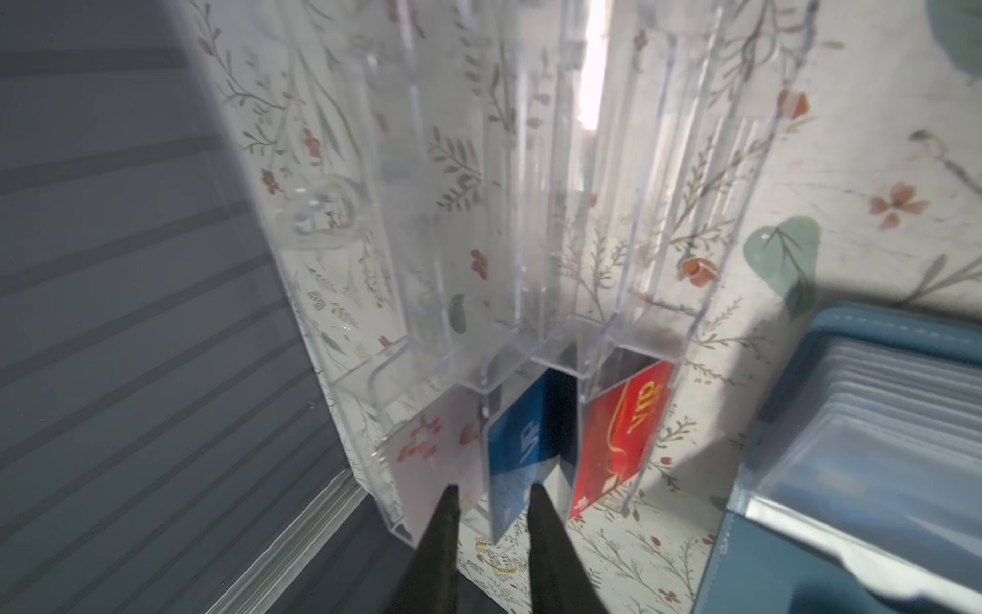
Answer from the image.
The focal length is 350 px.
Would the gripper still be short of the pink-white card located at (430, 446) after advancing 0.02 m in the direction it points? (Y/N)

Y.

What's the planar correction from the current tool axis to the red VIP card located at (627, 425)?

Move 2.4 in to the right and 0.8 in down.

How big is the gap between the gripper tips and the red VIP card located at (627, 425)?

3.2 in from the fingertips.

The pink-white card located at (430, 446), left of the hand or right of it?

That's left.

